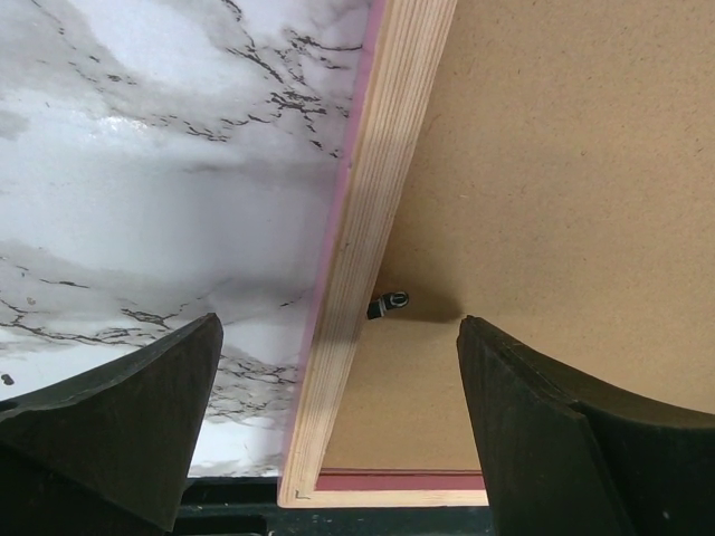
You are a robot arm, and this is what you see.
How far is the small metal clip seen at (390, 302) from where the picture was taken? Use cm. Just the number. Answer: 15.7
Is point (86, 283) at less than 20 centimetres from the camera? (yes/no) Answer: Yes.
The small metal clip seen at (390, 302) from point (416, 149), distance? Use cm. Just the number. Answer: 5.5
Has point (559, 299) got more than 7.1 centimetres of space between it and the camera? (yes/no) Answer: Yes.
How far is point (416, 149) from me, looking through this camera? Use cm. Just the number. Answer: 12.8
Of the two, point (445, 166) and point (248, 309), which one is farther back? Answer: point (248, 309)
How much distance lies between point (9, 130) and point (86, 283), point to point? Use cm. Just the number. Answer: 5.0
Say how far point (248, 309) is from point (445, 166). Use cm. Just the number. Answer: 8.4
